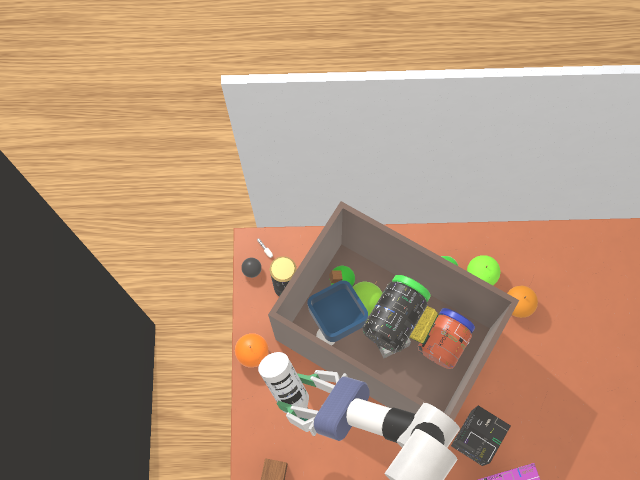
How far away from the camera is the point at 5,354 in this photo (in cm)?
142.3

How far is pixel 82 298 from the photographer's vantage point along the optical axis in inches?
74.13

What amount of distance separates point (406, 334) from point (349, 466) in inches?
12.49

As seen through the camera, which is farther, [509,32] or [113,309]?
[509,32]

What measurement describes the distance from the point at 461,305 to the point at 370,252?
0.706 ft

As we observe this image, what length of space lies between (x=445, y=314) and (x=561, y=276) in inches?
11.46

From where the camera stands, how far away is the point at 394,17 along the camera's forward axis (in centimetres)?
305.2

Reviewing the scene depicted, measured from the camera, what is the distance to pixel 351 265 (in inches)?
69.20

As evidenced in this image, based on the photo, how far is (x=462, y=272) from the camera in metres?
1.524

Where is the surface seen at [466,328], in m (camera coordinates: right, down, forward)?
(0.290, 0.175, 1.629)

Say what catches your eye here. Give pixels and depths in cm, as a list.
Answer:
- jar [396,313]: 149.5 cm

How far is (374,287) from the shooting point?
5.494 feet

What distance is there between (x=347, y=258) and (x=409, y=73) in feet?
1.345

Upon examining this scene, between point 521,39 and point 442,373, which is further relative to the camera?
point 521,39

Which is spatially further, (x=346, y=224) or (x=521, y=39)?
(x=521, y=39)

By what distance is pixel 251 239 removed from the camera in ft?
5.849

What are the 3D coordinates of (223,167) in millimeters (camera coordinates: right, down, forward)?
(-336, -252, 2864)

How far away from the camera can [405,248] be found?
1.570 meters
